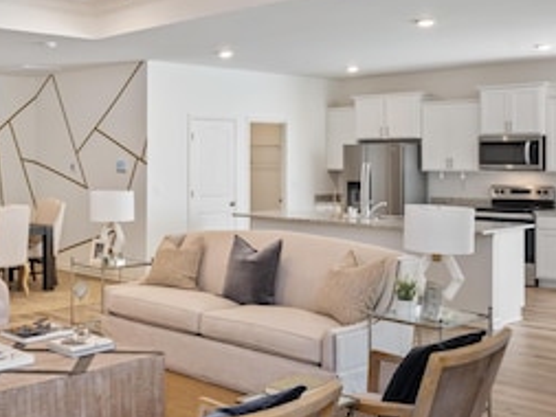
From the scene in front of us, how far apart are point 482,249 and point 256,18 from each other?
9.20 feet

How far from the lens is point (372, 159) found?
10.9m

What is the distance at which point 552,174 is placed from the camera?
10163 millimetres

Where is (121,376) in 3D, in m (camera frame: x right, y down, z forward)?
(-0.79, 0.86, 4.00)

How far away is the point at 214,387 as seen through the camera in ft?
16.9

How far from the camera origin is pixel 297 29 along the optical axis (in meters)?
7.22

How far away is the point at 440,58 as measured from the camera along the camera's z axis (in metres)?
9.59

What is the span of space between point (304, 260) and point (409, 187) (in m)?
5.56

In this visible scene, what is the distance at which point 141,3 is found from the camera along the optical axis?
696 cm

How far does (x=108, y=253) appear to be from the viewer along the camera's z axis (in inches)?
249

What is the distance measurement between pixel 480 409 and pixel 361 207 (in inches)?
297

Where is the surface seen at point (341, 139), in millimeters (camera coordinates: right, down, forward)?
(849, -975, 11783)

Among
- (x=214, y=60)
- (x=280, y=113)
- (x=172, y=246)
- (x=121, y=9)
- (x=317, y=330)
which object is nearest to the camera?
(x=317, y=330)

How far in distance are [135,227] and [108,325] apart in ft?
11.8

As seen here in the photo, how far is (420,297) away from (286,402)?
234 cm

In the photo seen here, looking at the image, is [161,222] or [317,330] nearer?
[317,330]

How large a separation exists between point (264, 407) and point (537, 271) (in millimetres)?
7977

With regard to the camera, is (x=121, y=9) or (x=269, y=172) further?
(x=269, y=172)

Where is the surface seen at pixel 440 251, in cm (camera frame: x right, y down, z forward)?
(90, 25, 485)

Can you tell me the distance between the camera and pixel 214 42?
791 cm

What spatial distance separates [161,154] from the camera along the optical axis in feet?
30.5

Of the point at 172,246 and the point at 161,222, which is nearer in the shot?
the point at 172,246

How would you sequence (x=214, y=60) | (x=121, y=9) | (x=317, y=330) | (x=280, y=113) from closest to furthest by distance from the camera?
(x=317, y=330) → (x=121, y=9) → (x=214, y=60) → (x=280, y=113)
